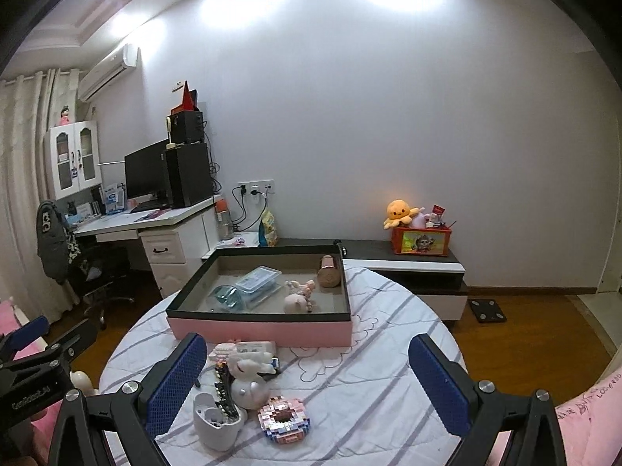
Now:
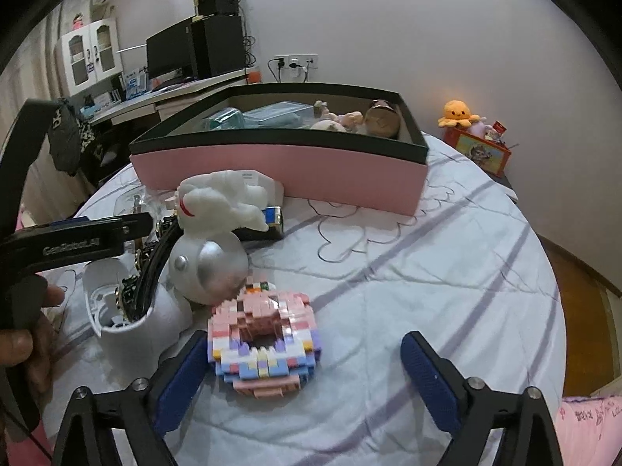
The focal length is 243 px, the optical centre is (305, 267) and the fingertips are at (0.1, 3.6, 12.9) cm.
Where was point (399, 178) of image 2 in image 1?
[337, 331]
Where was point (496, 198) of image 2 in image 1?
[410, 312]
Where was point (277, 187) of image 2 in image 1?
[272, 344]
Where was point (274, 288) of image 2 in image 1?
[283, 398]
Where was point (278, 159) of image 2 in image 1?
[269, 329]
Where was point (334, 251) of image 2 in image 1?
[308, 376]
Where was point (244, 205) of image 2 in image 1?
[265, 364]
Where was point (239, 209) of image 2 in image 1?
[264, 367]
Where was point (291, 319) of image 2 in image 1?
[295, 409]
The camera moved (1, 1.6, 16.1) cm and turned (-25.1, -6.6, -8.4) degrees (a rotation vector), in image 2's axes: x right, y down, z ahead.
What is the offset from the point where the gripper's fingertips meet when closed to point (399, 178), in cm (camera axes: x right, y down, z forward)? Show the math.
In image 1: (337, 331)
Lens distortion: too large to triangulate
Depth by eye ≈ 15.6 cm
Right of the camera ≈ 6.6 cm
Down from the camera ≈ -6.3 cm
From the fingertips = (right, down, depth) - fingertips = (6.6, -6.3, 15.6) - (0.1, 3.6, 12.9) = (6.5, -9.9, 2.7) cm
Between the fingers? no
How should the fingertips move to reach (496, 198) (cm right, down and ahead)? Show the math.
In image 1: (410, 312)
Lens distortion: too large to triangulate
Depth by eye ≈ 19.7 cm
Right of the camera ≈ 20.8 cm
Down from the camera ≈ -7.5 cm
From the fingertips = (right, down, depth) - fingertips = (20.8, -7.5, 19.7) - (0.1, 3.6, 12.9) = (20.7, -11.1, 6.8) cm
Between the fingers? no
